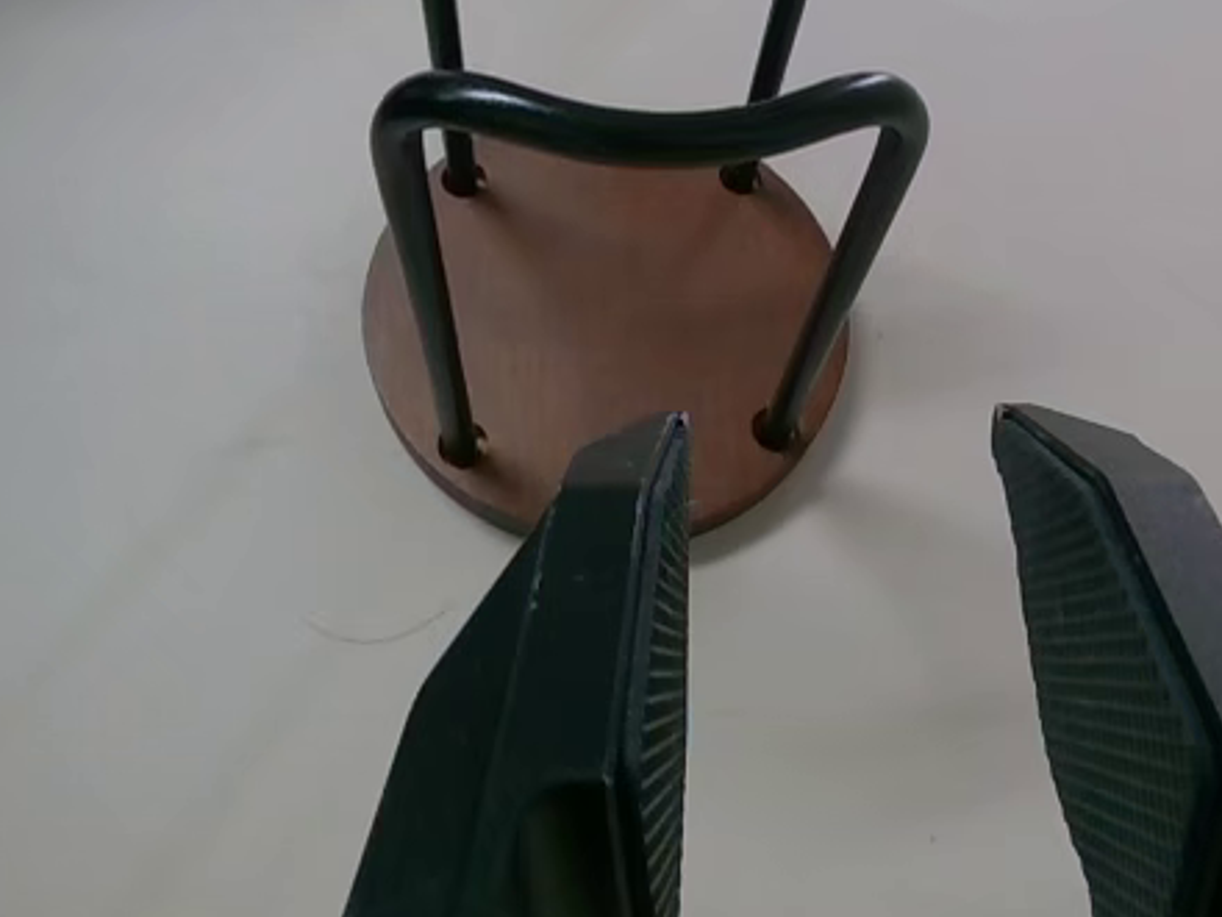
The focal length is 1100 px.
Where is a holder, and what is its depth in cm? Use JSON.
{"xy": [637, 284], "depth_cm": 22.7}
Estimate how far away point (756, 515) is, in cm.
21.9
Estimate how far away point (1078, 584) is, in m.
0.079
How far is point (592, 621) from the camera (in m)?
0.069
